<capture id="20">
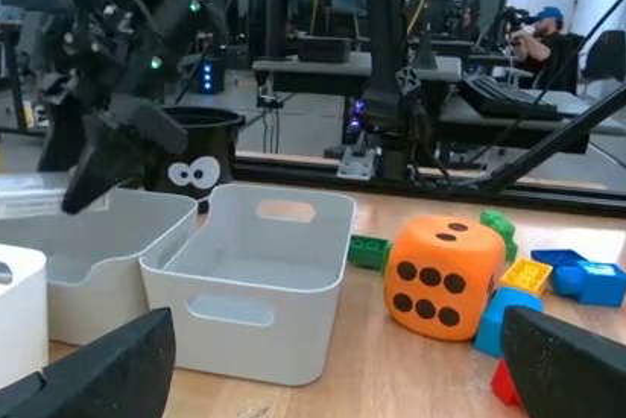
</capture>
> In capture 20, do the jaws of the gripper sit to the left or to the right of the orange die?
left
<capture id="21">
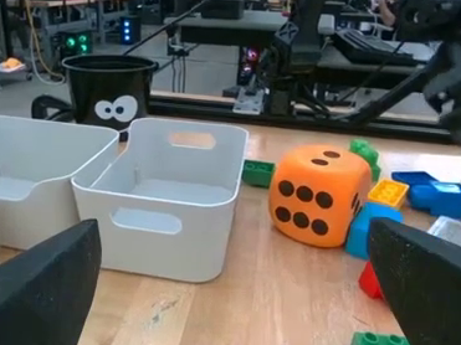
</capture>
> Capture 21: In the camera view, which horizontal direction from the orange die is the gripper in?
left
